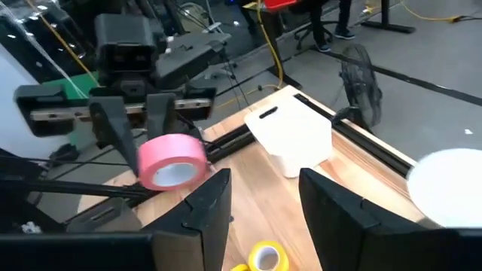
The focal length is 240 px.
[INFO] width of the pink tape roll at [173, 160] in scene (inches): 2.2
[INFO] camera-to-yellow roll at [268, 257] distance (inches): 15.9
